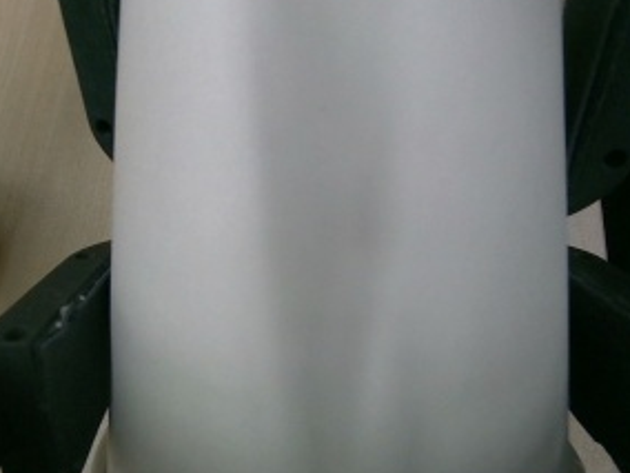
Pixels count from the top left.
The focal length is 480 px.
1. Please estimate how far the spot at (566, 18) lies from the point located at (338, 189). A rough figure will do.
49mm
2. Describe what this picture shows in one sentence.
A smooth, plain white object fills the middle of a close-up view, with dark gripper parts on both sides and a light wood-like surface visible at the left.
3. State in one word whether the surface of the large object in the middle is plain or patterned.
Plain
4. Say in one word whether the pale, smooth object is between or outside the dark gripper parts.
Between
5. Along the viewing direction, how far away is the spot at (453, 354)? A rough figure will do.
56mm
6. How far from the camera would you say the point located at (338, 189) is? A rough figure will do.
52mm
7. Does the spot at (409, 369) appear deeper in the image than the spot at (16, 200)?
no
